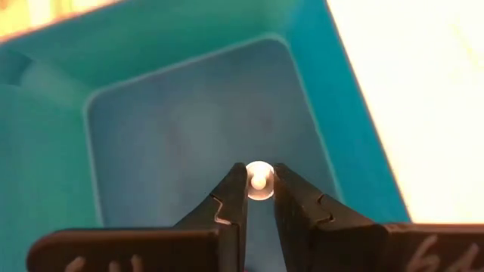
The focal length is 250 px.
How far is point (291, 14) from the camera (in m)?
0.15
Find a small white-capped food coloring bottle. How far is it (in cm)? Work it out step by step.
Position in the image: (258, 180)
Endpoints: (260, 161), (260, 200)
Size in the image = 200 - 161 = 39 px
Real size ≈ 1.7 cm
Depth = focal length × real size / size in the image = 250 × 1.7 / 39 = 10.9 cm
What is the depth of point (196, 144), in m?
0.18
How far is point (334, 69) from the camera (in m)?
0.12
